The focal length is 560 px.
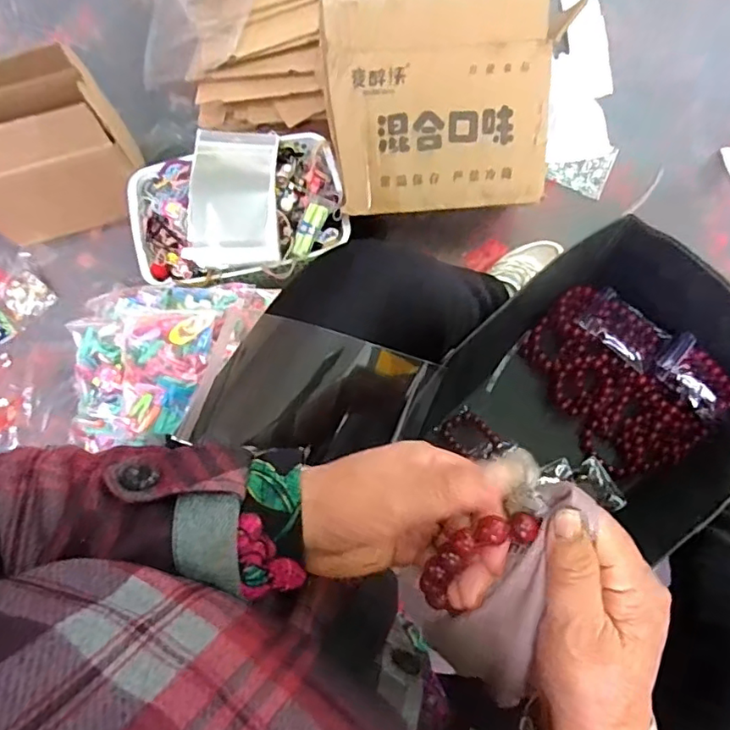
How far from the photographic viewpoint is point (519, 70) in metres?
0.734

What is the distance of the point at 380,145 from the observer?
74.9 centimetres

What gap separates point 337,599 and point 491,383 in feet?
1.792

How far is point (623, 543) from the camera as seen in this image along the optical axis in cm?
25.7

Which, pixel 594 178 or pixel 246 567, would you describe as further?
pixel 594 178

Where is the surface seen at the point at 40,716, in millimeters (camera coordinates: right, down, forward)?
(-103, 112, 173)

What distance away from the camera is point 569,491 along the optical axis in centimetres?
26.0

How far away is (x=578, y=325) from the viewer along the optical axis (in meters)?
0.806

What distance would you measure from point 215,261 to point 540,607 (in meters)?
0.644

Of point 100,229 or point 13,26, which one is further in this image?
point 13,26

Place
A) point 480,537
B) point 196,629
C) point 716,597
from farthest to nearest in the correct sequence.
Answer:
point 716,597 → point 480,537 → point 196,629

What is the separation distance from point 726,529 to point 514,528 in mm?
444

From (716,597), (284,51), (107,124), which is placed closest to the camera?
(716,597)

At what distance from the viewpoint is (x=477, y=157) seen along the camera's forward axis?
2.495ft

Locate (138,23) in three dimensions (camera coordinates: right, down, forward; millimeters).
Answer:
(-396, -595, 1044)

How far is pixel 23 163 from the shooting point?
0.764 metres

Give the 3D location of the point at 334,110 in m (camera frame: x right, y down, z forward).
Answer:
(-0.037, -0.318, 0.738)

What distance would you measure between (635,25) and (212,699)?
118.4 cm

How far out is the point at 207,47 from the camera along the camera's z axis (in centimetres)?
90.7

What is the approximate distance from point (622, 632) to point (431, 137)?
0.658 meters

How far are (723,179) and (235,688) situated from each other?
1069mm

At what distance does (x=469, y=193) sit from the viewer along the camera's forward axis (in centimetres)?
77.3

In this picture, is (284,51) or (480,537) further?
(284,51)
